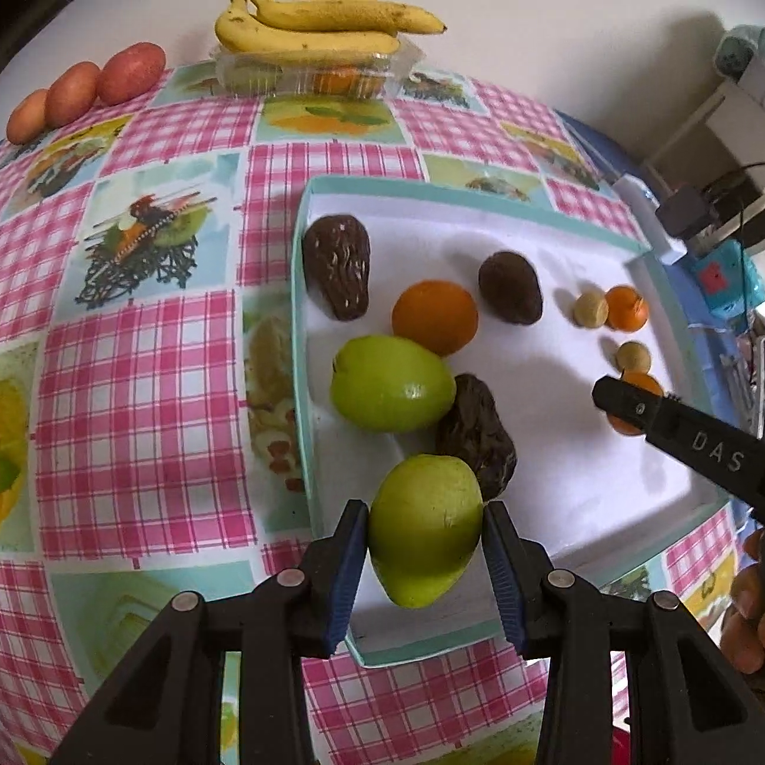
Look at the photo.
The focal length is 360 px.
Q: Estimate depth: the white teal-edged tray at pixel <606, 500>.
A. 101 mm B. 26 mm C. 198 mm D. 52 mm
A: C
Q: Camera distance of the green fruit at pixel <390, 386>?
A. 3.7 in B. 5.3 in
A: B
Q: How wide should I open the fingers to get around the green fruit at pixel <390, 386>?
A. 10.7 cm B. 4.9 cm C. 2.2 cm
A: B
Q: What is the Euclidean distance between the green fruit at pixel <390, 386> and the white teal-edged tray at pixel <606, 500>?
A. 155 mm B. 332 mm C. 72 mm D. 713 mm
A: A
